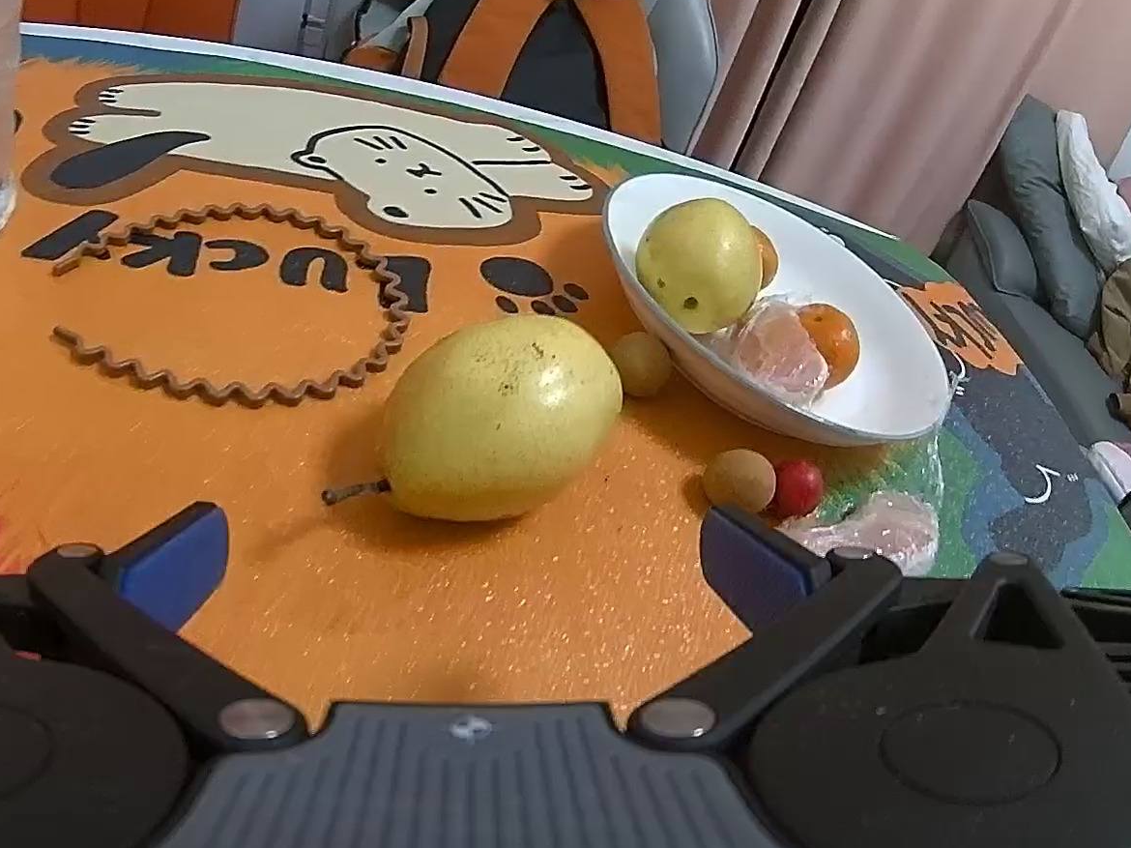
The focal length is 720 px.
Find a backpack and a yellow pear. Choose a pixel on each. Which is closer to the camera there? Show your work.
Backpack: pixel (531, 39), depth ≈ 73.6 cm
Yellow pear: pixel (697, 253), depth ≈ 29.8 cm
Comparison: 29.8 < 73.6
Closer to the camera: yellow pear
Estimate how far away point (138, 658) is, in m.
0.07
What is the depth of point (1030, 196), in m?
1.61
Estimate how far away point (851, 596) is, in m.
0.08
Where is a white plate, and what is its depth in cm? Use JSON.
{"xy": [896, 396], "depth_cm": 32.0}
